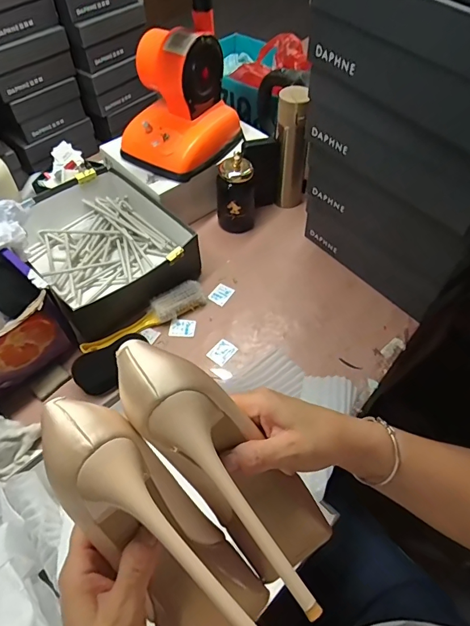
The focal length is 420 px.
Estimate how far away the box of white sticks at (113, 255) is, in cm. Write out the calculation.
Edges: (43, 191), (128, 327)
Actual size parallel to the image plane ≈ 30.6 cm
Size in the image = √((128 - 43)² + (327 - 191)²) = 160 px
Depth = focal length · actual size / size in the image = 420 · 30.6 / 160 = 80.3 cm
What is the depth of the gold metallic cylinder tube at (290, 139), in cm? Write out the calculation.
Edges: (293, 85), (288, 209)
Actual size parallel to the image plane ≈ 25.2 cm
Size in the image = √((293 - 288)² + (209 - 85)²) = 124 px
Depth = focal length · actual size / size in the image = 420 · 25.2 / 124 = 85.4 cm
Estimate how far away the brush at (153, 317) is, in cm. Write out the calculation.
Edges: (80, 351), (202, 289)
Actual size parallel to the image plane ≈ 24.1 cm
Size in the image = √((202 - 80)² + (351 - 289)²) = 137 px
Depth = focal length · actual size / size in the image = 420 · 24.1 / 137 = 73.9 cm
